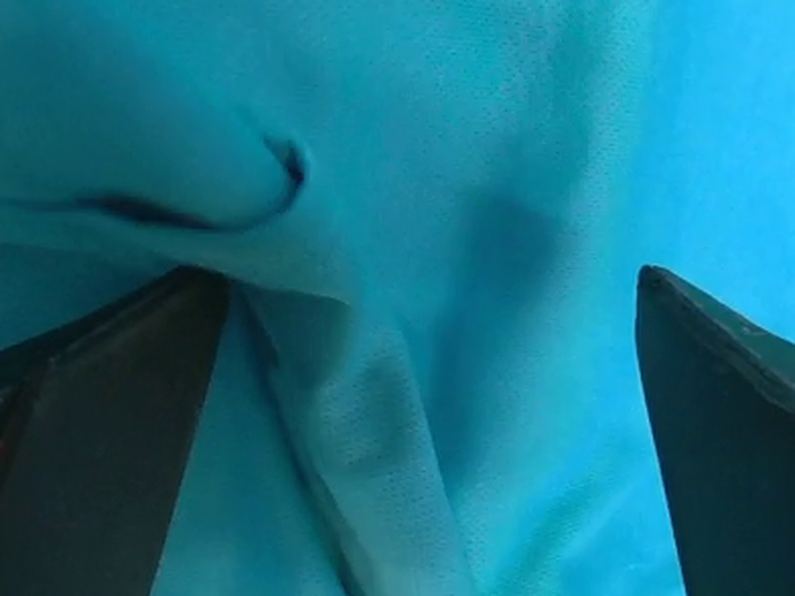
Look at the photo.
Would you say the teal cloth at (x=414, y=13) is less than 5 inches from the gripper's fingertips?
Yes.

